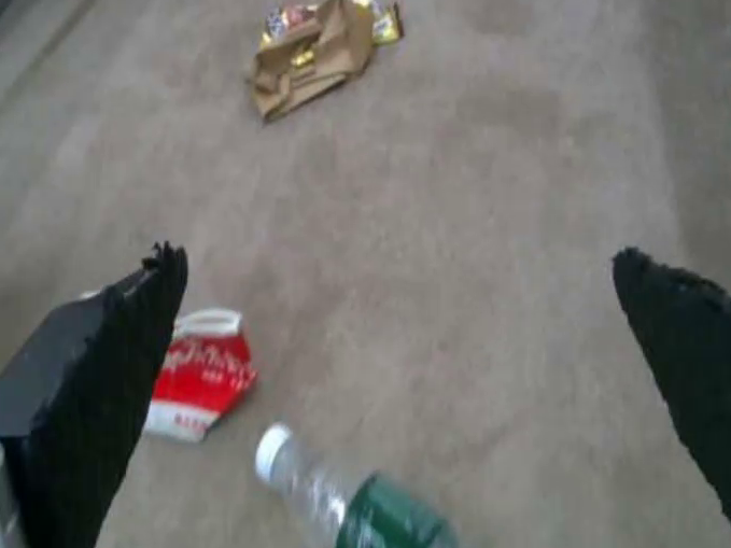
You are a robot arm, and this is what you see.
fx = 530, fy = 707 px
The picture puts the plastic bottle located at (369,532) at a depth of 30.8 cm.
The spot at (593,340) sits 41.2 cm from the camera.
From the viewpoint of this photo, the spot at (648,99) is 54.4 cm away.
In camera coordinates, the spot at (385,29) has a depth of 70.5 cm.
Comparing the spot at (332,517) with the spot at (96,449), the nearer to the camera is the spot at (96,449).
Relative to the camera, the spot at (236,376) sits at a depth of 42.9 cm.
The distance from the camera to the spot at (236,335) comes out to 38.1 cm.
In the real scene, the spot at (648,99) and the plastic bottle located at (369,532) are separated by 45.0 cm, point to point.
